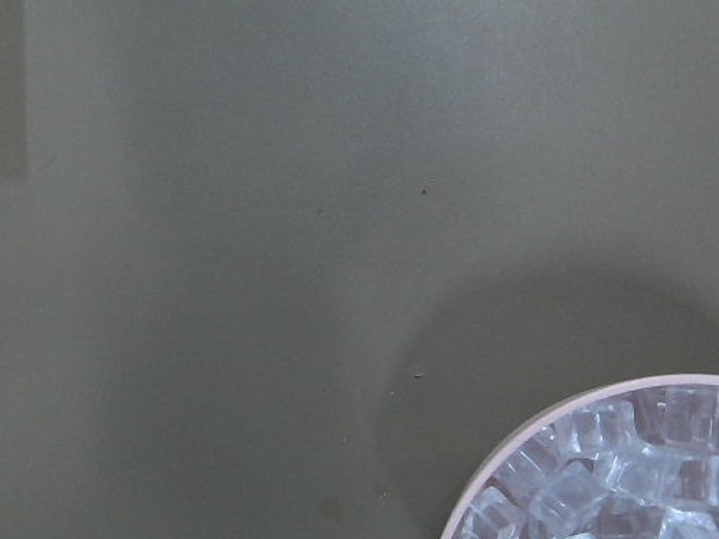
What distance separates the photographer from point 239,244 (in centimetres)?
35.4

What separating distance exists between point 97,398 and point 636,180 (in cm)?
30.4

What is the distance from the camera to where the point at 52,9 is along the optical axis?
0.362 metres

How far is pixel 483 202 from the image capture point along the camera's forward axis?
34.5cm

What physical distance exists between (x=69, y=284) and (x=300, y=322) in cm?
12.5

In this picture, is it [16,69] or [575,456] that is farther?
[16,69]

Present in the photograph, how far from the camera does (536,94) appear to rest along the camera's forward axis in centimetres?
34.4

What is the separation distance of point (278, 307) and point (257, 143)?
0.286 ft

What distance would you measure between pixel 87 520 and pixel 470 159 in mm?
279

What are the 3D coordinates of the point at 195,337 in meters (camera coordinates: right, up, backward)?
(-0.087, -0.036, -0.355)

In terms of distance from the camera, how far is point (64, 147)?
1.183 feet

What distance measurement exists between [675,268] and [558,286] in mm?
60

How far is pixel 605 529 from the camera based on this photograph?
0.916ft

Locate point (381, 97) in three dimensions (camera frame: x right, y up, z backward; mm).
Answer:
(11, 90, -350)

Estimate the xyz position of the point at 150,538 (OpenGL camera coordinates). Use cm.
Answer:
(-11.1, -14.3, -35.4)

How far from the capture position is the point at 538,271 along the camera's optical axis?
1.123ft

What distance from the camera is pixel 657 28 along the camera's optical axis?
340mm

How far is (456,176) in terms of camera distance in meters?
0.346

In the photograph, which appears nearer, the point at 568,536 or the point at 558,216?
the point at 568,536

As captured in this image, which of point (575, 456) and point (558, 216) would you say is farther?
point (558, 216)

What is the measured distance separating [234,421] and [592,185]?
0.224 meters
